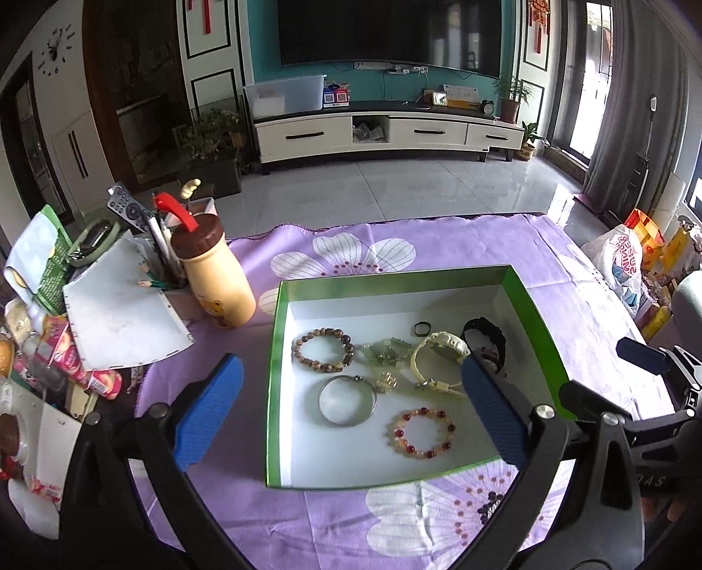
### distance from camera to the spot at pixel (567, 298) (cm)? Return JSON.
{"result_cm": 33.9}

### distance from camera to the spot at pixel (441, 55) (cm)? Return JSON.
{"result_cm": 138.4}

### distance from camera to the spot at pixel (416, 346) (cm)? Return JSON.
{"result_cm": 30.0}

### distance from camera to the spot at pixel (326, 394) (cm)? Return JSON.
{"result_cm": 26.3}

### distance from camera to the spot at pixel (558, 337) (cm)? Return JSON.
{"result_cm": 29.3}

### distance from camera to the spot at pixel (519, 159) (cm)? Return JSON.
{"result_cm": 197.2}

